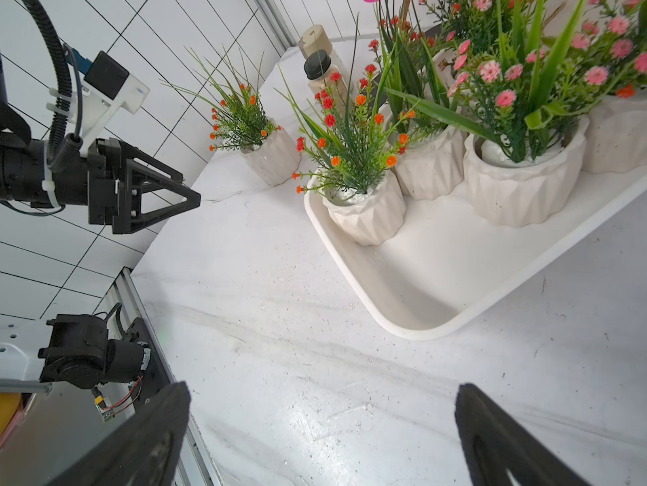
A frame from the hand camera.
1. Relative to the camera, is the storage box at column 405, row 332 nearer than point column 366, row 268? Answer in JSON.
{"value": true}
2. Relative to the camera, is the lone potted gypsophila at column 268, row 150 nearer than point column 364, row 386? Answer in JSON.
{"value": false}
3. Relative to the camera, is point column 485, row 287 nearer than point column 201, row 81? Answer in JSON.
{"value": true}
